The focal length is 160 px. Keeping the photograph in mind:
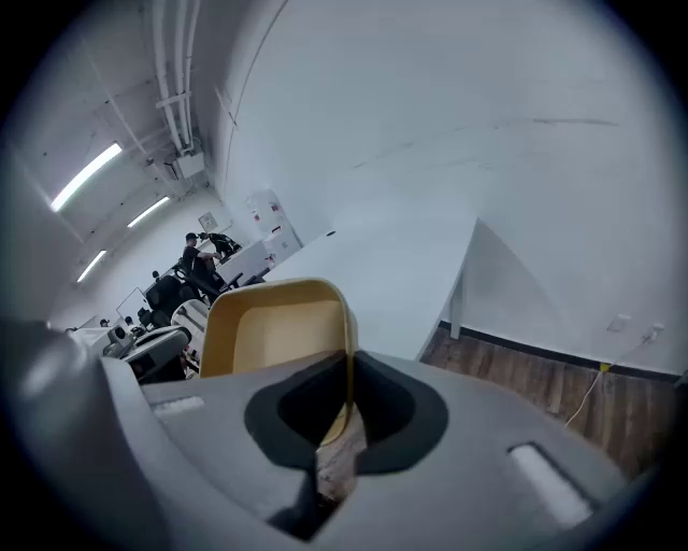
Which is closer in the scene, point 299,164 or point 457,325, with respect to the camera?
point 457,325

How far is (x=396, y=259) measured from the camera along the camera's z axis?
1.678 feet

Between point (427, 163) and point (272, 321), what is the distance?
2.369 feet

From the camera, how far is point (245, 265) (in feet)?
8.853

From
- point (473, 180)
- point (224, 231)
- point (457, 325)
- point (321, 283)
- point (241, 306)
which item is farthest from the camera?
point (224, 231)

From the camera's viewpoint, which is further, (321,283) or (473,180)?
(473,180)

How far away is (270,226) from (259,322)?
1.704 metres

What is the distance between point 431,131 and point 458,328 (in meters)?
1.060

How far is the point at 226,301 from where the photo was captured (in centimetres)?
15.0

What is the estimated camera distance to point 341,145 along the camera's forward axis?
0.717m

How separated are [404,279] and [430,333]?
0.580 feet

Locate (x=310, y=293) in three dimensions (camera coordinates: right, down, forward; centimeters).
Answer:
(-3.1, 1.7, 14.1)

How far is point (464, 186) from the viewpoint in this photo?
1.576ft

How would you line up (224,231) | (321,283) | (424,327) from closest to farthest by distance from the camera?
(321,283) < (424,327) < (224,231)

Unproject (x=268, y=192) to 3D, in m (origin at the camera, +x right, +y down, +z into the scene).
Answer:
(-0.811, -0.860, 1.508)

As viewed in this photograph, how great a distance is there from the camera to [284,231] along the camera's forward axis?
164.9 centimetres

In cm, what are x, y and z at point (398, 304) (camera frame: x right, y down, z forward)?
(12.4, 7.1, 36.9)

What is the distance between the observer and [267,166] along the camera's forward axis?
1.301 metres

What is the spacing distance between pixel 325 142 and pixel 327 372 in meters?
1.049

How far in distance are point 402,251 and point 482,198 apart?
37.2 cm

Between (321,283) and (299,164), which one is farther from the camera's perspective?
(299,164)

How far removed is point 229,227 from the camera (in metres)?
4.270

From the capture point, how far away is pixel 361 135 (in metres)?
0.611
